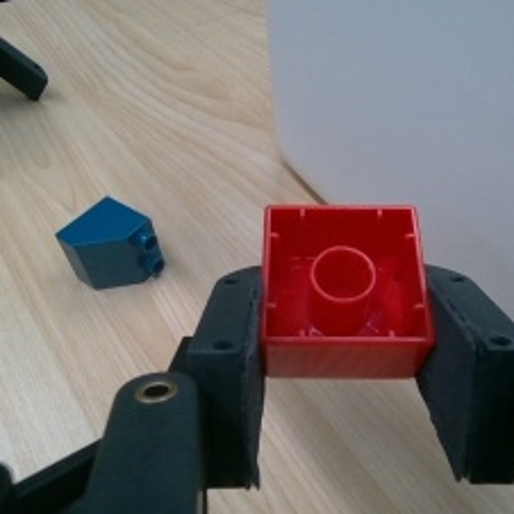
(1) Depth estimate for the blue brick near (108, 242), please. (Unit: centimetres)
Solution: Seen from the camera, the blue brick near (108, 242) lies at a depth of 22cm.
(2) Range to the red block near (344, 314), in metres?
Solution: Seen from the camera, the red block near (344, 314) lies at a depth of 0.09m.
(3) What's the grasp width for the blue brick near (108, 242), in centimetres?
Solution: The true width of the blue brick near (108, 242) is 4cm.
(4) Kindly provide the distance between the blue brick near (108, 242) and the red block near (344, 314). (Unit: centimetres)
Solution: The distance from the blue brick near (108, 242) to the red block near (344, 314) is 15cm.
